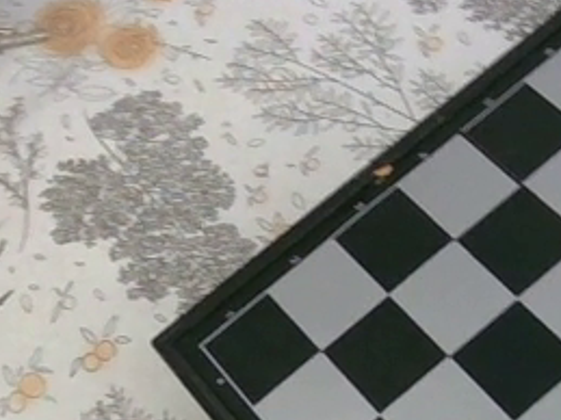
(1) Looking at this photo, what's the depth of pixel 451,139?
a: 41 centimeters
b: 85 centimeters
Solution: a: 41 centimeters
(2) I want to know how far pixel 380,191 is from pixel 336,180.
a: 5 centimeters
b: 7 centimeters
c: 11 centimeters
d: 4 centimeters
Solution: d: 4 centimeters
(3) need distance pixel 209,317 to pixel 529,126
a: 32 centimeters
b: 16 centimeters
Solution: b: 16 centimeters
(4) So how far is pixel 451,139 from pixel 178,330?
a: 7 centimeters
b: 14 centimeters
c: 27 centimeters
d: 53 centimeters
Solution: b: 14 centimeters
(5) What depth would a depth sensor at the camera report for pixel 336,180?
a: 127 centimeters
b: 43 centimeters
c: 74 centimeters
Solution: b: 43 centimeters
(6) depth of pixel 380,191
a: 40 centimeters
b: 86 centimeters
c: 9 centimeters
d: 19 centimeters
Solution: a: 40 centimeters
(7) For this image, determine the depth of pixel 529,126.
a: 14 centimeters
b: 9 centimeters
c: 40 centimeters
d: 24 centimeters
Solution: c: 40 centimeters
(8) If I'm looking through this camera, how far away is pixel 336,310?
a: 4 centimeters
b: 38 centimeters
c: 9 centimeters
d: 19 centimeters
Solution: b: 38 centimeters
